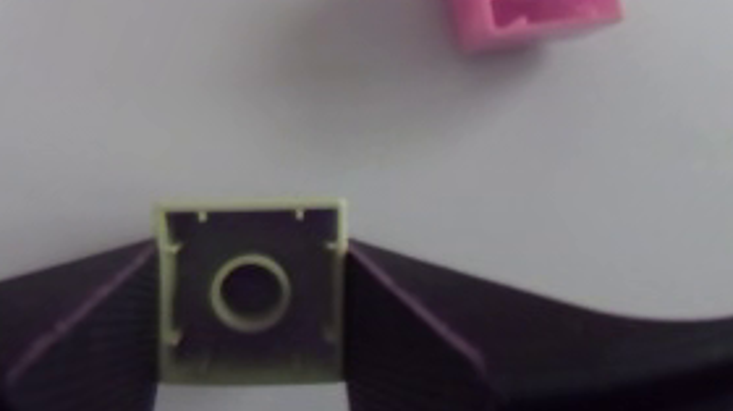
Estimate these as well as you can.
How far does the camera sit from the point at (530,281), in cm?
13.1
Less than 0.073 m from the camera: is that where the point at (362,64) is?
No.
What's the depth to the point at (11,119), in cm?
11.4
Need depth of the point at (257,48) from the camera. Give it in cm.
12.0
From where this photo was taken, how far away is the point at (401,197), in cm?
12.6
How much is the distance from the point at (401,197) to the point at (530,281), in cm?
3.6
